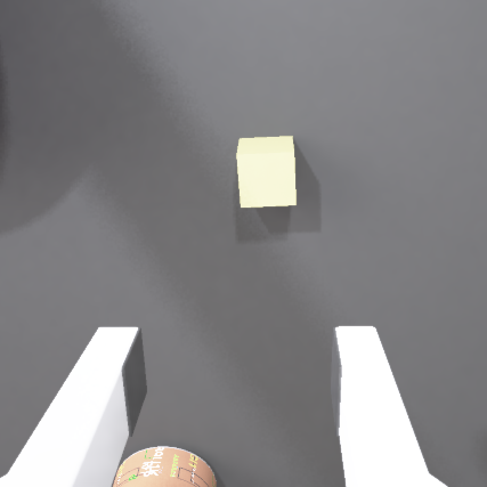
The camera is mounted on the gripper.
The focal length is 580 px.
To point the jaws dead-on at the spot at pixel (218, 94), how much should they move horizontally and vertically in the gripper frame, in cm?
Left: 2.4cm, up: 3.0cm
How far does the arm still need to advance before the fingertips are even with the block, in cm?
17.6cm
If we only count the gripper's forward direction, how far is the spot at pixel (218, 94) from the fingertips, in cm?
20.4cm
